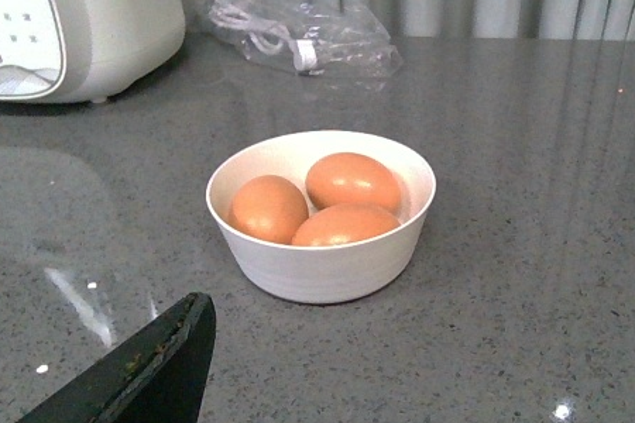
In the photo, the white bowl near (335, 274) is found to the left of the gripper.
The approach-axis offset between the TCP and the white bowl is 13.1 cm.
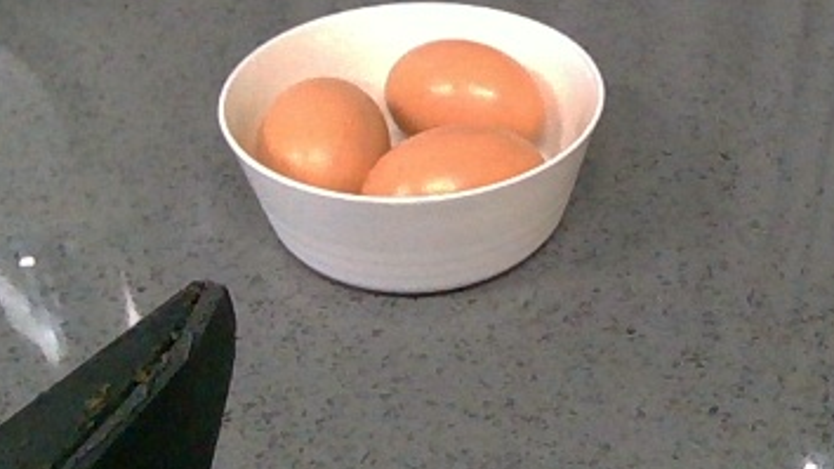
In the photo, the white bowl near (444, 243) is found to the left of the gripper.
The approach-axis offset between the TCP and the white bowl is 13.0 cm.
